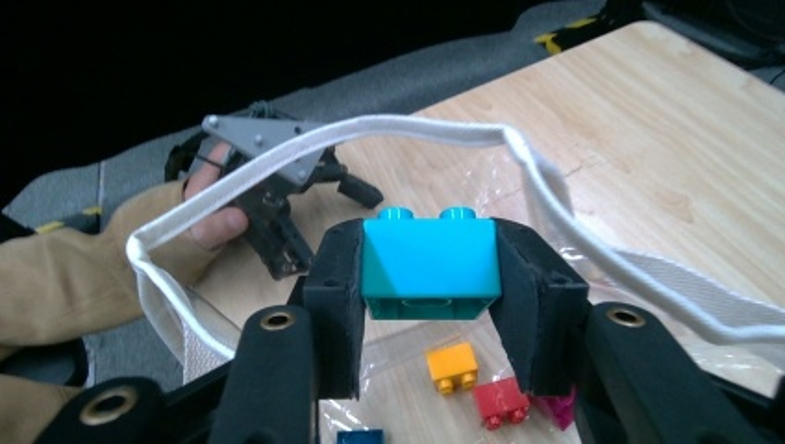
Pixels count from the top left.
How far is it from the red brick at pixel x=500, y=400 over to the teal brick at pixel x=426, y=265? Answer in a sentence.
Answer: I'd say 19.7 centimeters.
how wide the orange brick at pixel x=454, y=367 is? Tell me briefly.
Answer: Around 3.2 centimeters across.
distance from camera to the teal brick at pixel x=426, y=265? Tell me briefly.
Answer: Maybe 9.2 centimeters.
